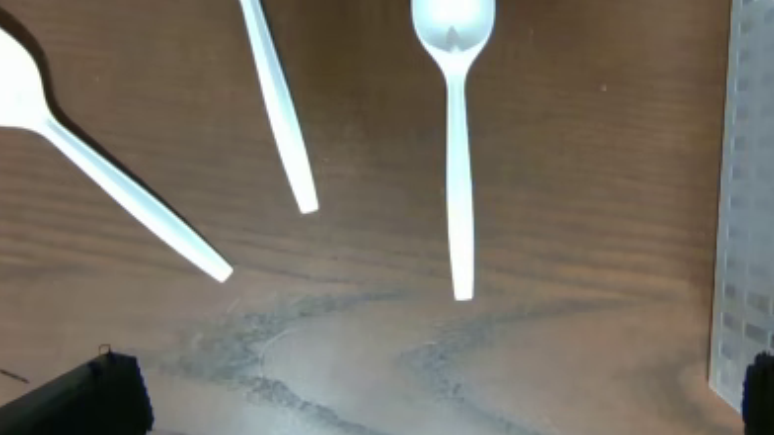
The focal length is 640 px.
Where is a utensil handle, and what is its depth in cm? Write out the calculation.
Pixel: (166, 224)
Opposite edges: (46, 126), (228, 276)
Apparent size = sqrt((228 - 46)^2 + (276 - 126)^2) = 236 px
Physical size: about 10.1 cm
Distance = focal length * physical size / apparent size = 640 * 10.1 / 236 = 27.4 cm
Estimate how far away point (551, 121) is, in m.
0.302
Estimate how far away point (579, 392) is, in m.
0.302
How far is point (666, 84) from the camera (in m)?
0.309
